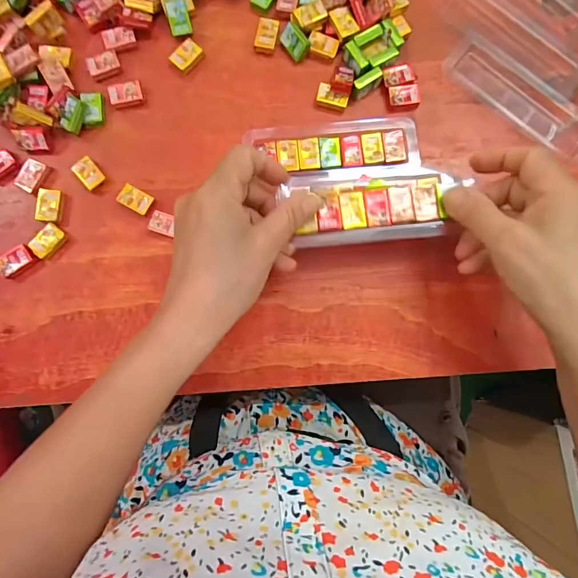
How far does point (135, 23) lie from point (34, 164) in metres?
0.140

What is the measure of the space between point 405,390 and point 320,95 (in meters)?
0.274

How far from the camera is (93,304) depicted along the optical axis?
1.027ft

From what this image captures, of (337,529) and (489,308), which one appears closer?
(337,529)

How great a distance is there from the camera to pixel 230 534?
209mm

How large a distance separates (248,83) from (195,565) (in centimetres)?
33.6

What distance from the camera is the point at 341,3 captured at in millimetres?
320

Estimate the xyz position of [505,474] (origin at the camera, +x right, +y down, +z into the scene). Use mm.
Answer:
(447, 384, 822)

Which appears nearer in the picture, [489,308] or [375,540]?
[375,540]

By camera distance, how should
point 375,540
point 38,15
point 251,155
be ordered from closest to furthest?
point 375,540 < point 251,155 < point 38,15

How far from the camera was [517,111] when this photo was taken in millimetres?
333

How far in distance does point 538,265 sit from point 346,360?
0.480 ft

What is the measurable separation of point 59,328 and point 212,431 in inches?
5.81

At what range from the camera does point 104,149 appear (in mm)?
324

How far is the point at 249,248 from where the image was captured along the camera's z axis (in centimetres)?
23.3

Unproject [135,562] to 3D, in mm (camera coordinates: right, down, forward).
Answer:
(-73, 130, 189)

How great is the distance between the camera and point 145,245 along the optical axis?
314 millimetres

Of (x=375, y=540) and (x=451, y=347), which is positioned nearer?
(x=375, y=540)

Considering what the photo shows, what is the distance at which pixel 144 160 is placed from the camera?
1.054 ft

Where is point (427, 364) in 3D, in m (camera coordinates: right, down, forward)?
(0.109, 0.059, 0.312)

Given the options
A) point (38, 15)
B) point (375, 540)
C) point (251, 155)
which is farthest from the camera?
point (38, 15)

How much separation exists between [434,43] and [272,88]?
0.141m

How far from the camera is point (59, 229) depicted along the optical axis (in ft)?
1.020
